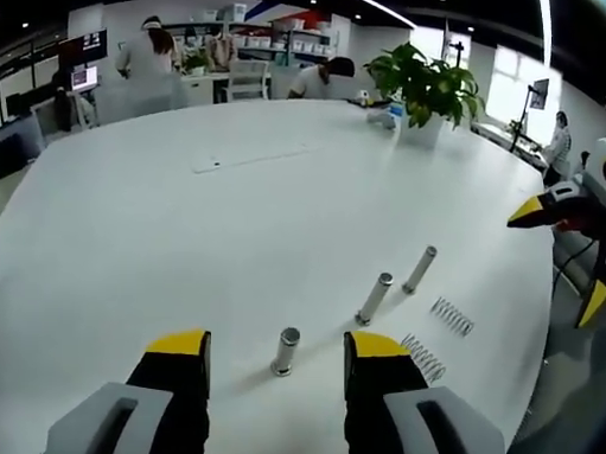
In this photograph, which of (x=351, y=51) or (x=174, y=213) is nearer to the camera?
(x=174, y=213)

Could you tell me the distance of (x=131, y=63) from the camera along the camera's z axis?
4.853 feet

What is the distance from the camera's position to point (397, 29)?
4.313 meters

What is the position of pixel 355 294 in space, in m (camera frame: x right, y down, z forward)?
(0.052, 0.067, 0.241)

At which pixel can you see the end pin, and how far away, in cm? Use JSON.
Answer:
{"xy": [286, 352], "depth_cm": 14.2}

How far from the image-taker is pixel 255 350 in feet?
0.594

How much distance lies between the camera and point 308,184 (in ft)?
1.350

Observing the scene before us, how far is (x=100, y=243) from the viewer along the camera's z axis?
0.773 feet

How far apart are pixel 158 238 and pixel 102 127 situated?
756mm

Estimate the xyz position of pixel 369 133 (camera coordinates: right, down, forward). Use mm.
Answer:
(218, -298, 749)

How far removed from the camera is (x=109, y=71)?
2.873 metres

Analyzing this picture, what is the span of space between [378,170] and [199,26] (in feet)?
18.021

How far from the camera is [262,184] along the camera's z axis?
1.292ft

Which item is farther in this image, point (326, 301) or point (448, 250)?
point (448, 250)

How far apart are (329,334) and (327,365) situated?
30 millimetres

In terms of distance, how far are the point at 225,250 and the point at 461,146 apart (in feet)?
3.594

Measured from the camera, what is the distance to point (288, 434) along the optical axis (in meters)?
0.129

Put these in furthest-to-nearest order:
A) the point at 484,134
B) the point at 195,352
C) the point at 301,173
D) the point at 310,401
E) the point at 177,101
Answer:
the point at 484,134
the point at 177,101
the point at 301,173
the point at 310,401
the point at 195,352
